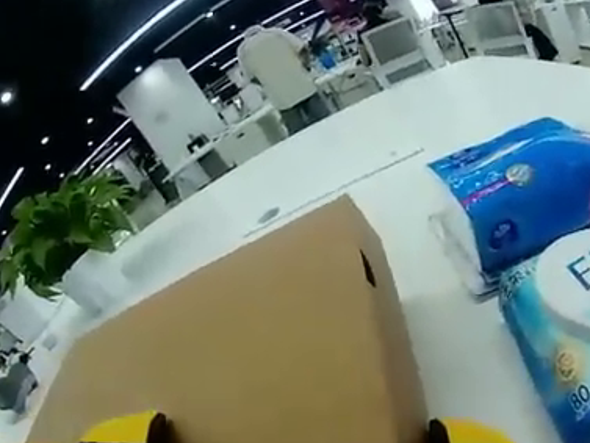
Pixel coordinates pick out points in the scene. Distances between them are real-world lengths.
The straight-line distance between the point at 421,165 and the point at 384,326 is 33 cm.
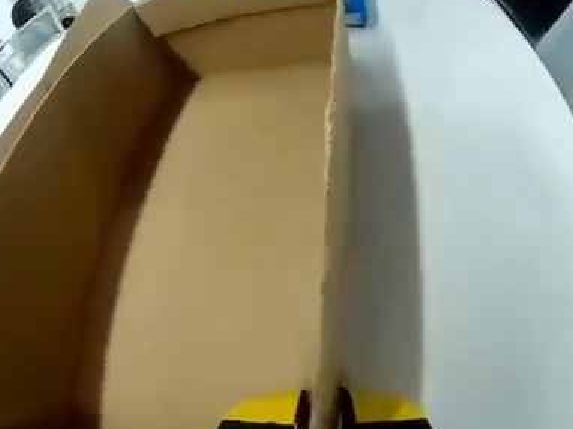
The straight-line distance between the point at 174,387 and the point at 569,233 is 21 cm.
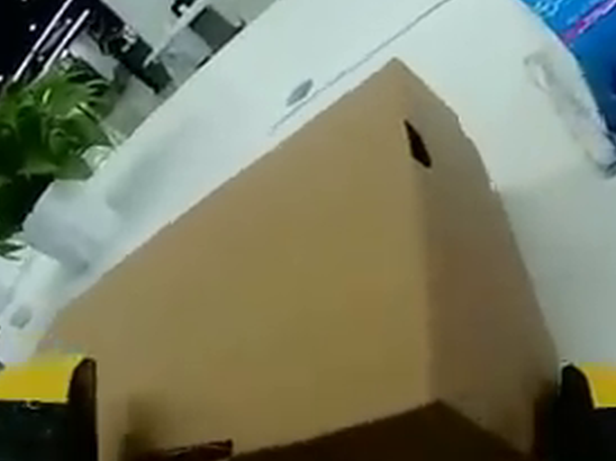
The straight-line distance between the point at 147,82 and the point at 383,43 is 556 cm.
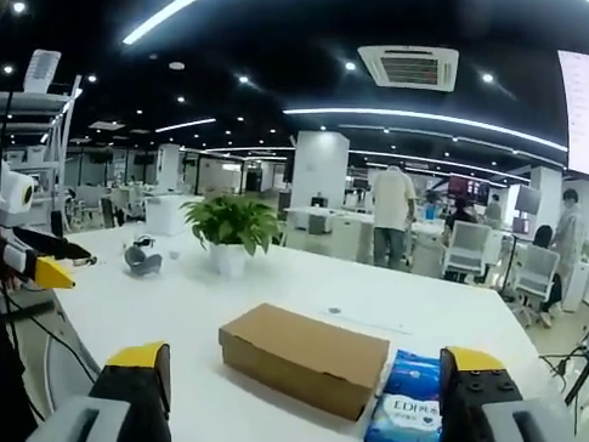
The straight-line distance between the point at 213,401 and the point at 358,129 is 587 cm.
